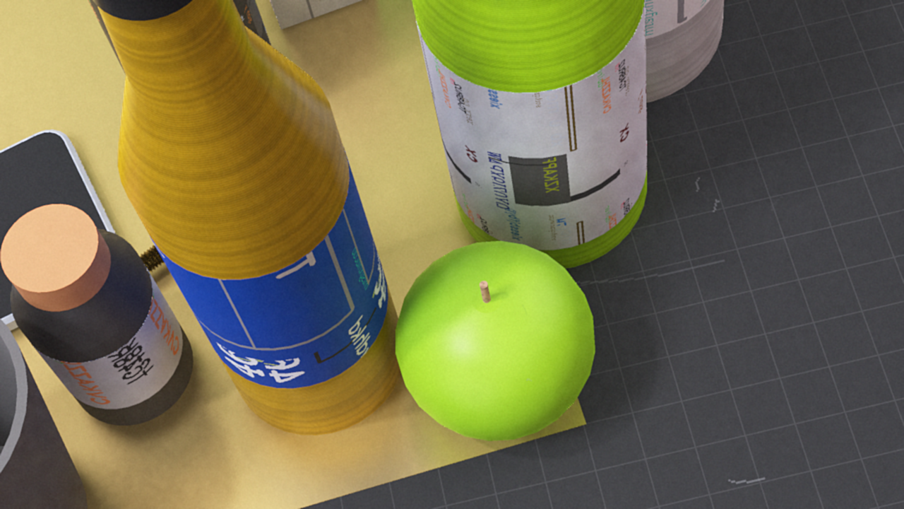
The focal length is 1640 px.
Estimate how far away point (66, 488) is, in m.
0.512
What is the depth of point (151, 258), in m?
0.577
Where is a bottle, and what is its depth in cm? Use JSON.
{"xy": [95, 315], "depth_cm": 50.0}
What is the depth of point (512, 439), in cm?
52.1
